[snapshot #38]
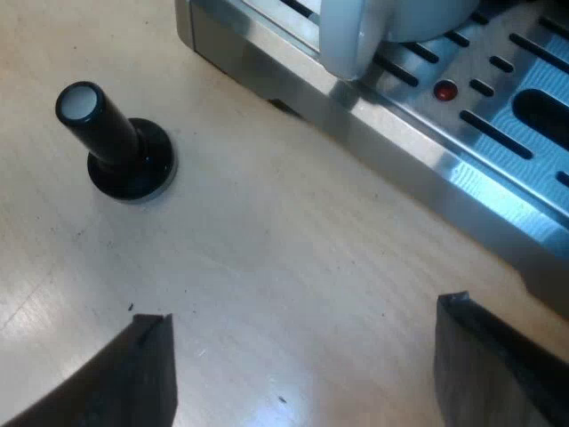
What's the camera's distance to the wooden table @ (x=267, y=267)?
0.296 m
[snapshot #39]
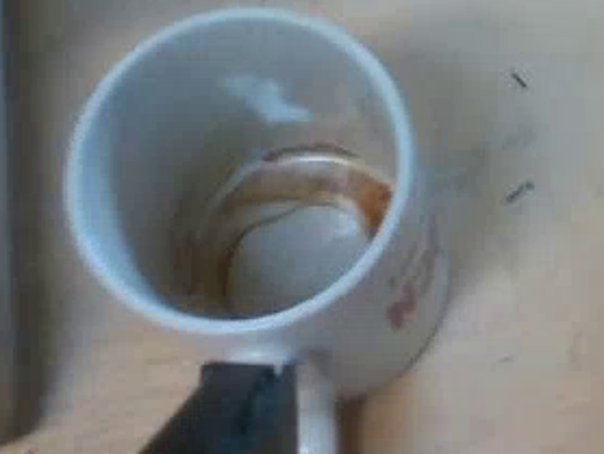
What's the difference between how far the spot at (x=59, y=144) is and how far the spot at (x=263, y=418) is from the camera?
0.321 m
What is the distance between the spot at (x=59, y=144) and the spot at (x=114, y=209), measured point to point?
0.108 m
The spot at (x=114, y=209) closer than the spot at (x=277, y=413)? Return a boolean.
false
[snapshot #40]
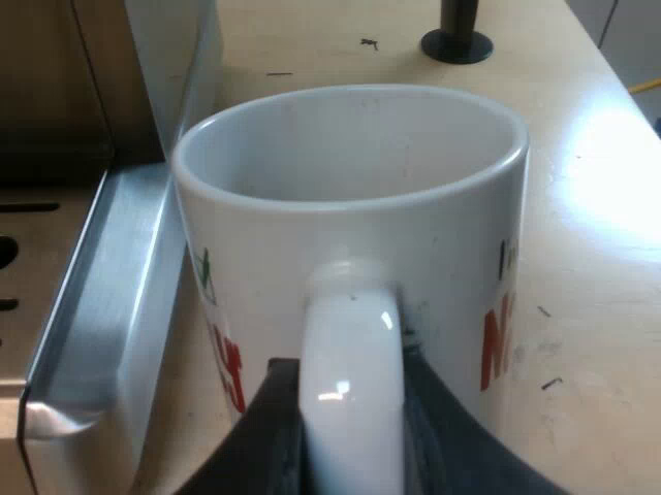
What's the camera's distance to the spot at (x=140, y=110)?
0.255 m
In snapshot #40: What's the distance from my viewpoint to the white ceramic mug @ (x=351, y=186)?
0.191 m
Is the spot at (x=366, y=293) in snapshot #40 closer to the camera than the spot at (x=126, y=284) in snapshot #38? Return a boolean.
true
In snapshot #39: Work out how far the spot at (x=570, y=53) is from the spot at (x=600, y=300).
0.082 m
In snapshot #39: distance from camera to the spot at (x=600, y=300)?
0.390 m
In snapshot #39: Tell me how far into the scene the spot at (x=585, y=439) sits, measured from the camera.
0.379 m
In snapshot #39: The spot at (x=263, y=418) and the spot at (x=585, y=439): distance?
0.278 m
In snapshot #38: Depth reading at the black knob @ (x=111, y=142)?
0.279 m
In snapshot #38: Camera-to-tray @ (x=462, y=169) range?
0.247 m
